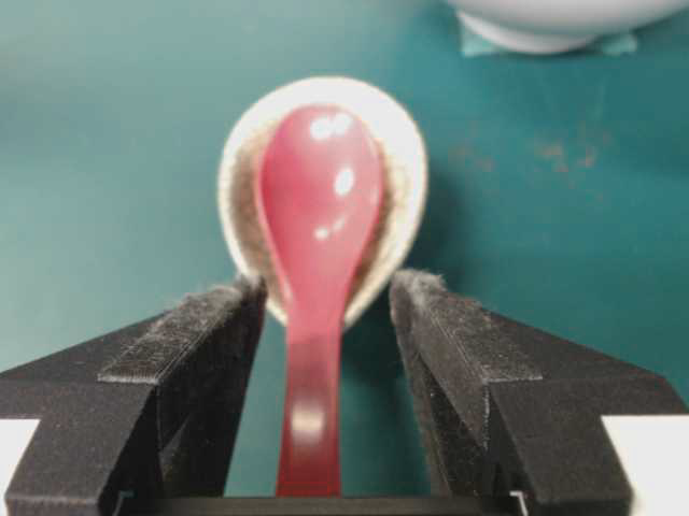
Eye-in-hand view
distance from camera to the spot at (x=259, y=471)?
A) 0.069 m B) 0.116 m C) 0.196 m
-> C)
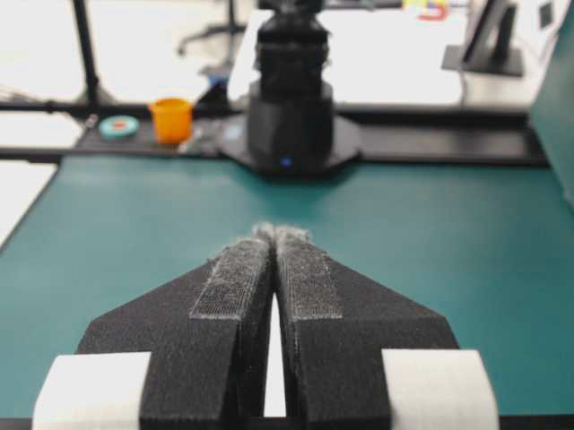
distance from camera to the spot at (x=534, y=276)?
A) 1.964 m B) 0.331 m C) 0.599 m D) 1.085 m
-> C)
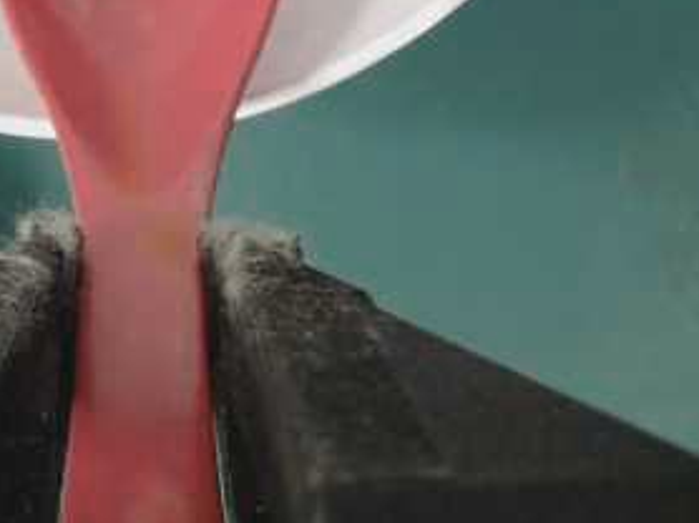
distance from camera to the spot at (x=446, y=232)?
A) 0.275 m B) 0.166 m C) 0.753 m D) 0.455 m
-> A)
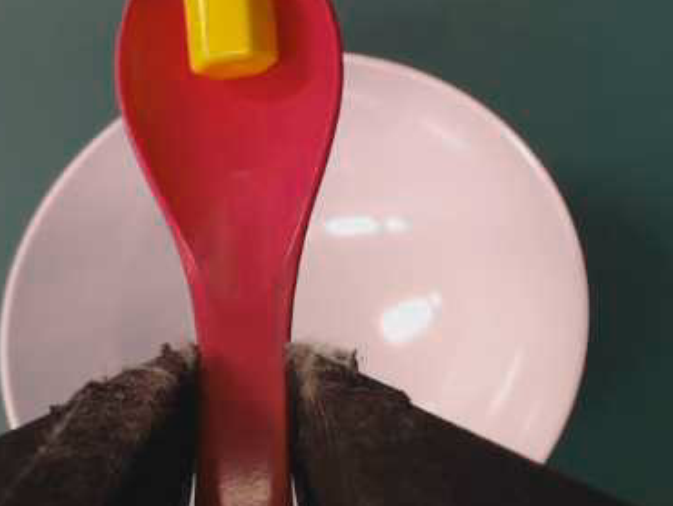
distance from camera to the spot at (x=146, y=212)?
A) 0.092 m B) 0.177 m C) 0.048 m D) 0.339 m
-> D)
